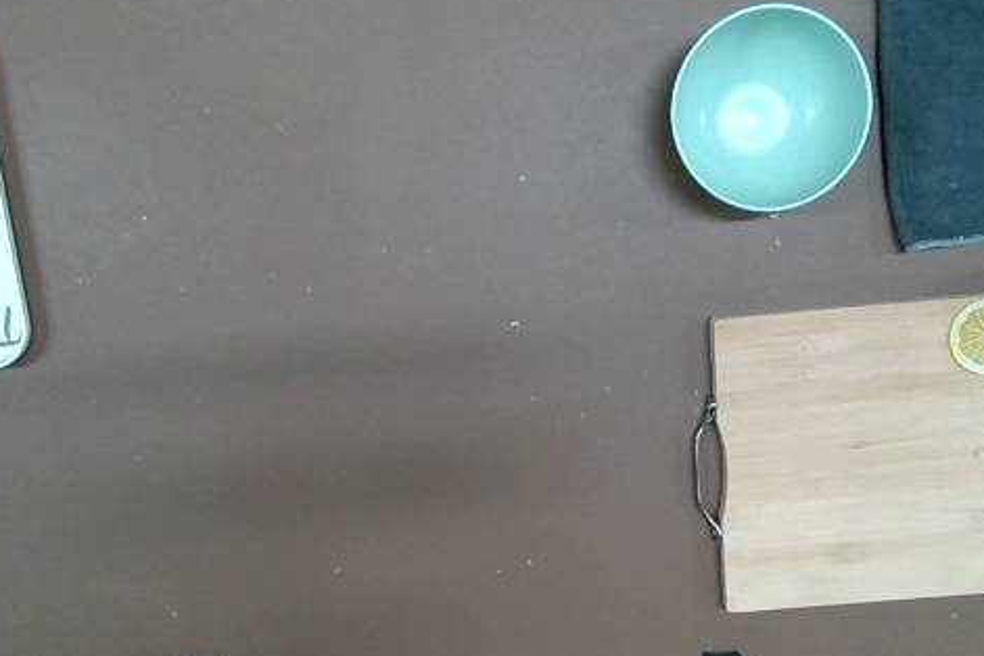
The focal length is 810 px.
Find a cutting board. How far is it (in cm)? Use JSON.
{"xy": [878, 462], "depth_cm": 62.3}
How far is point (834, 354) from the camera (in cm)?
60.9
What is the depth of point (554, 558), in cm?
65.1
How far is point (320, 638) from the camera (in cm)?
66.9
